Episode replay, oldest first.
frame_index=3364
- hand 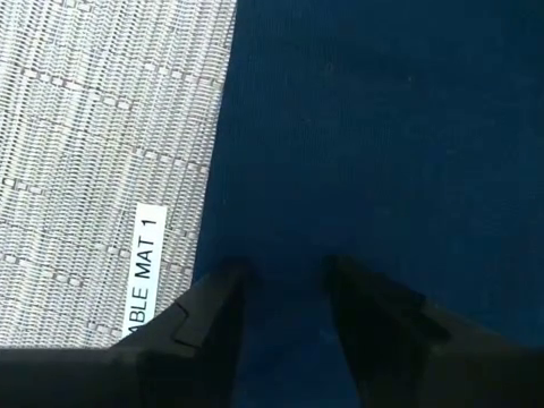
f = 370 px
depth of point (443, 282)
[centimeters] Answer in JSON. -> {"value_cm": 11.3}
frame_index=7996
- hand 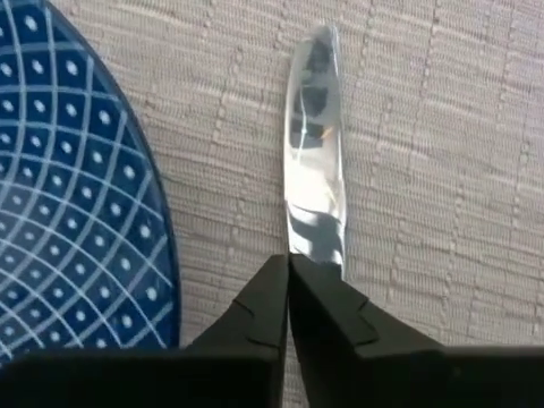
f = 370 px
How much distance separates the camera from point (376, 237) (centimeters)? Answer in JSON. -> {"value_cm": 12.7}
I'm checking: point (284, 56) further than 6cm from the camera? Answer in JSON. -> {"value": true}
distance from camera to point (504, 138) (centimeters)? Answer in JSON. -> {"value_cm": 14.2}
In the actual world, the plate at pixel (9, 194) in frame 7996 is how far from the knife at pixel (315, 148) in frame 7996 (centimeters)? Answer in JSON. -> {"value_cm": 9.3}
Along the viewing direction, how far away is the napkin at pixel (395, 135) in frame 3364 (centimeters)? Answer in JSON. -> {"value_cm": 10.8}
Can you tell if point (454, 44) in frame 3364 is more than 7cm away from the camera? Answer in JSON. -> {"value": true}
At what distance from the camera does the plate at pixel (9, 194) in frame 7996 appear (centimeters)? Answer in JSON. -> {"value_cm": 9.8}
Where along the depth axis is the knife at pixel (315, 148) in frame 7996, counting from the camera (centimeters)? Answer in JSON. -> {"value_cm": 12.4}
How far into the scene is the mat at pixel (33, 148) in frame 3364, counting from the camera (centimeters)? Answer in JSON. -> {"value_cm": 10.4}
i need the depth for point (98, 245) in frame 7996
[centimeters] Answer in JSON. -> {"value_cm": 9.9}
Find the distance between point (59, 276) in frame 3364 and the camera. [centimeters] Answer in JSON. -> {"value_cm": 10.7}
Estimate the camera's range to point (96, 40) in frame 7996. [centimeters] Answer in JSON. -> {"value_cm": 11.6}
